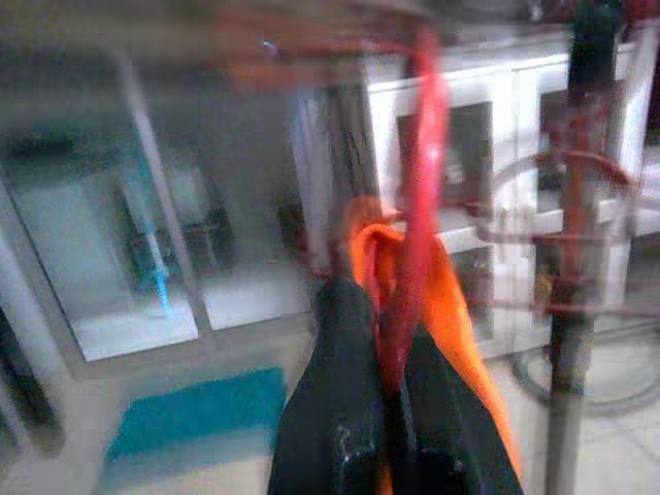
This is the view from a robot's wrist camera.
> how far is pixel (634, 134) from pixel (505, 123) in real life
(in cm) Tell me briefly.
Approximately 34.8cm.
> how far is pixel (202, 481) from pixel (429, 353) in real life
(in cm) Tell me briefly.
Approximately 103.8cm.
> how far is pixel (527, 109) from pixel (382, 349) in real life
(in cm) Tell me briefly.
Approximately 105.6cm.
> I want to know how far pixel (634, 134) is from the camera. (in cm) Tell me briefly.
Roughly 103.1cm from the viewpoint.
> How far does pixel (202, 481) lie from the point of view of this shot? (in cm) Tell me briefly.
The camera is 92.2cm from pixel (202, 481).
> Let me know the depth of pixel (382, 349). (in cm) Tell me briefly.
About 7.1cm.
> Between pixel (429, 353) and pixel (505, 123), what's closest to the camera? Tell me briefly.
Pixel (429, 353), I think.
